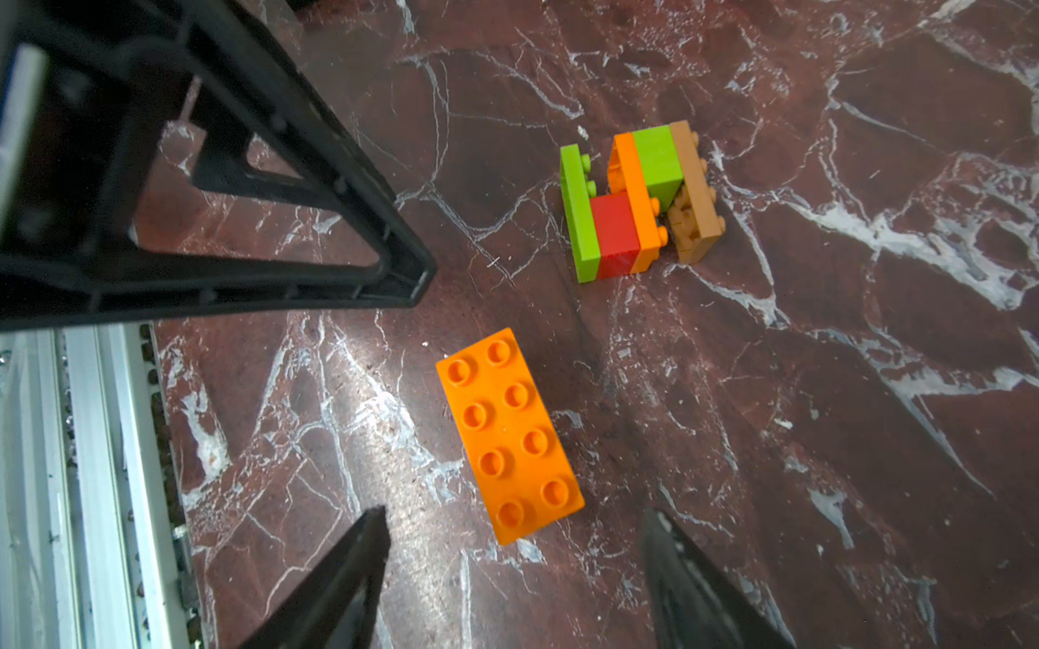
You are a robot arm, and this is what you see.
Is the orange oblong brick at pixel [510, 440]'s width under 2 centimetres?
No
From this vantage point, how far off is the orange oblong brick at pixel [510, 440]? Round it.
It's 13 centimetres away.
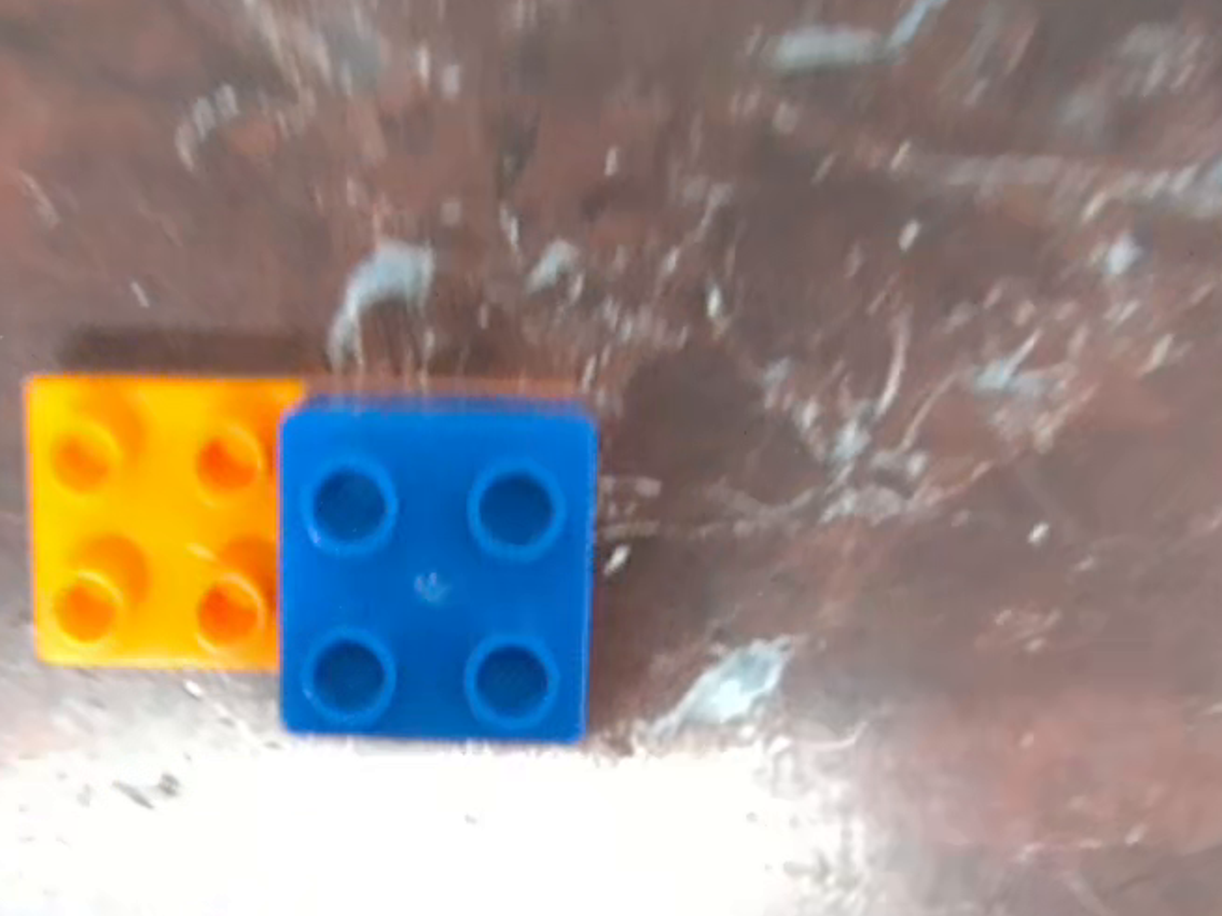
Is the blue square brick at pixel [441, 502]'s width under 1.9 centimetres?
No
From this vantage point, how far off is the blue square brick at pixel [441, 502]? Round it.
It's 13 centimetres away.
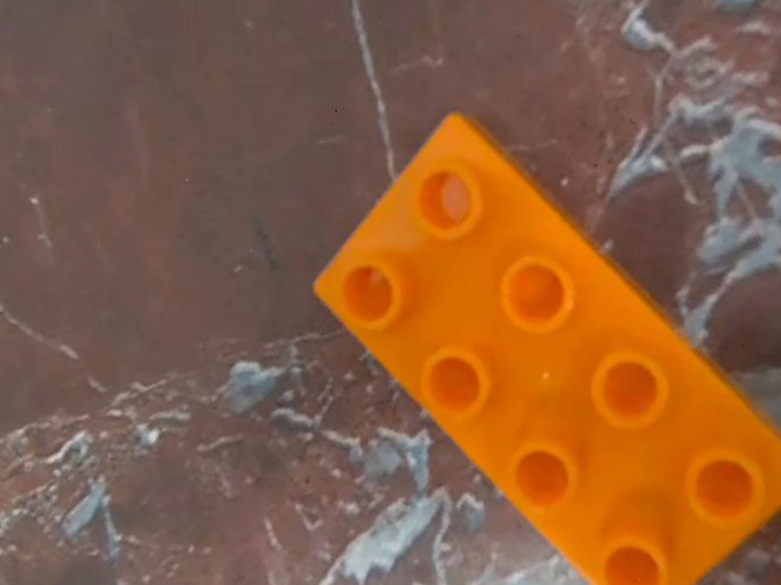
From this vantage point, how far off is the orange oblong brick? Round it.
It's 10 centimetres away.
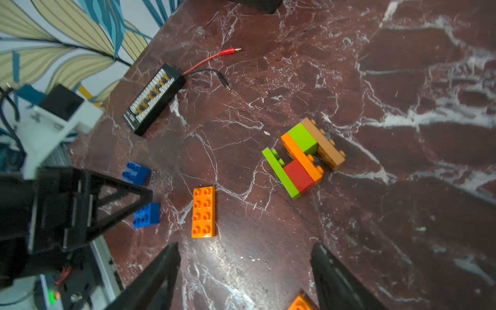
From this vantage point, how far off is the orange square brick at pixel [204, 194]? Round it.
It's 25 centimetres away.
